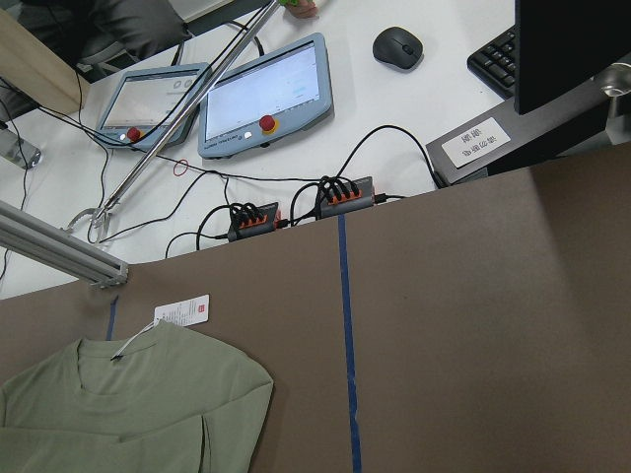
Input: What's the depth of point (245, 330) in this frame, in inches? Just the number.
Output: 24
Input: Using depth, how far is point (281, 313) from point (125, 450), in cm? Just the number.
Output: 27
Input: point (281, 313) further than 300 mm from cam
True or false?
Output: true
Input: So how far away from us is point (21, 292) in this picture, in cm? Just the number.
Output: 103
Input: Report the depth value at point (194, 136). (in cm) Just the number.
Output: 101
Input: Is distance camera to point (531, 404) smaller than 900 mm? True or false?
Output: true
